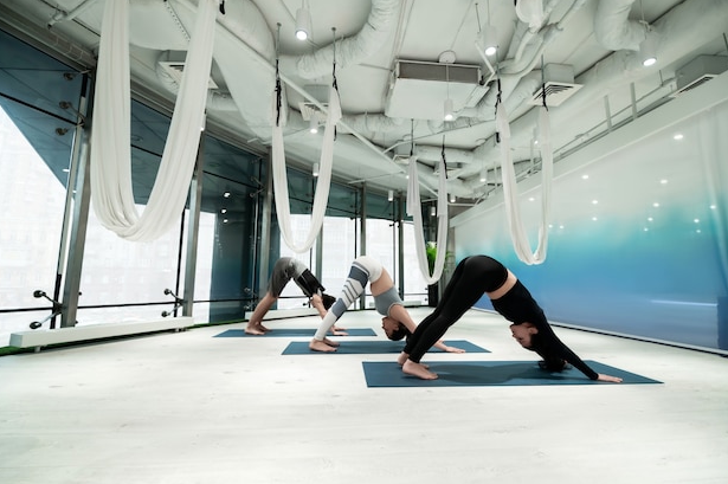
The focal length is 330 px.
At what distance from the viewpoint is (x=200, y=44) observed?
8.37ft

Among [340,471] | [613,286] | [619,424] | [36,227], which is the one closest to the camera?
[340,471]

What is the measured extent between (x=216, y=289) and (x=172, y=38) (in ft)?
14.3

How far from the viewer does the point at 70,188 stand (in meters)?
4.13

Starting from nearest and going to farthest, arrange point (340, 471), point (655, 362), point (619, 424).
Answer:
point (340, 471) → point (619, 424) → point (655, 362)

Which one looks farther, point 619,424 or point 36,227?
point 36,227

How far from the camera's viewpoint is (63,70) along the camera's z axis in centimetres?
418

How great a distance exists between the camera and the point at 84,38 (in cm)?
417

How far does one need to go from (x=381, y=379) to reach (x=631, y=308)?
445 centimetres

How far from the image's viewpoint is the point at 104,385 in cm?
228

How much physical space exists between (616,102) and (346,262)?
6.79m

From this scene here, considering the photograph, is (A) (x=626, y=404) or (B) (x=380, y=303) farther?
(B) (x=380, y=303)

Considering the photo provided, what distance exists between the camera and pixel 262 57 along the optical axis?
404cm

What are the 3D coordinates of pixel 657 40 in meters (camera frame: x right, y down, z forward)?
(3.49, -2.39, 3.91)

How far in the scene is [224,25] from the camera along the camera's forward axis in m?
3.57

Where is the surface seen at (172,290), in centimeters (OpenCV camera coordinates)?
(-324, 82, 555)

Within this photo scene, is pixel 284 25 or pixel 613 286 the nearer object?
pixel 284 25

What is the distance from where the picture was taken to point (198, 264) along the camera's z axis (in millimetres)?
6071

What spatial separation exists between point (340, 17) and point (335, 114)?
1193mm

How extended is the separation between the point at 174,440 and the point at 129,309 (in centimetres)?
443

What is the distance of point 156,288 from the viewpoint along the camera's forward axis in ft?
17.8

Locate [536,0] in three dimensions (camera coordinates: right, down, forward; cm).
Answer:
(124, -173, 236)

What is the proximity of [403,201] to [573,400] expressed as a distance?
9.24 metres
